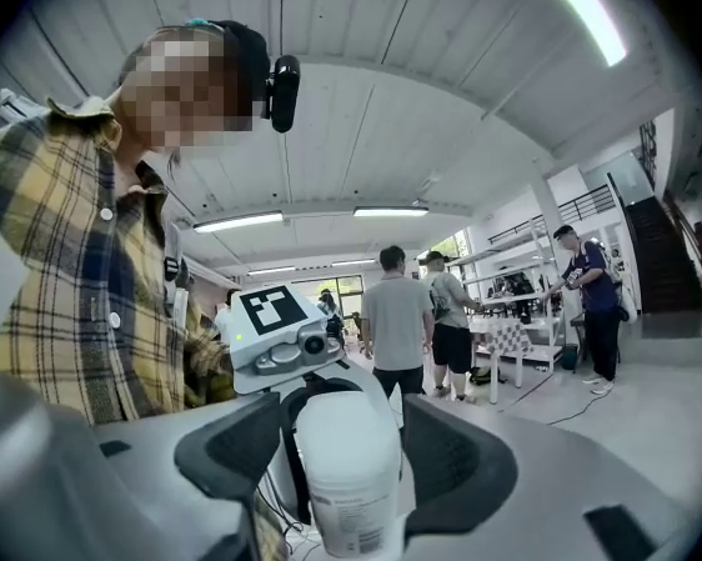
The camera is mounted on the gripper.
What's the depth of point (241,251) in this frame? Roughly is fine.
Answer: Point (241,251) sits about 377 centimeters away.
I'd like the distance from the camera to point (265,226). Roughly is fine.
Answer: 305 centimeters or so.
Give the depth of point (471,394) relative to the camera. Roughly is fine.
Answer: Around 170 centimeters.
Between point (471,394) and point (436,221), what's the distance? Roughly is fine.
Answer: 335 centimeters or so.
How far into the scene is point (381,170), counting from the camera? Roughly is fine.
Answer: Estimated at 226 centimeters.
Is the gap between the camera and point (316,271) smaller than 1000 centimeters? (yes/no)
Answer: Yes
